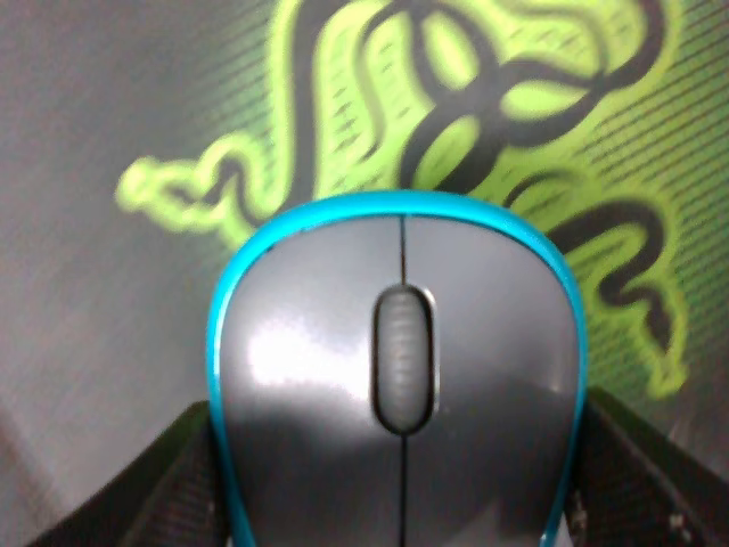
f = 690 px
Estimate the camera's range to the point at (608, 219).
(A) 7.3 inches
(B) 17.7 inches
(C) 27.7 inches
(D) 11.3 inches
A
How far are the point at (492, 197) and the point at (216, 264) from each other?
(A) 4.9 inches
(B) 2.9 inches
B
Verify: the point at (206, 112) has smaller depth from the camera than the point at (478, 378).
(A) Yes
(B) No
B
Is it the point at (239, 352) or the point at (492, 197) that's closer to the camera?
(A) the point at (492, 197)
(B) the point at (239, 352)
B
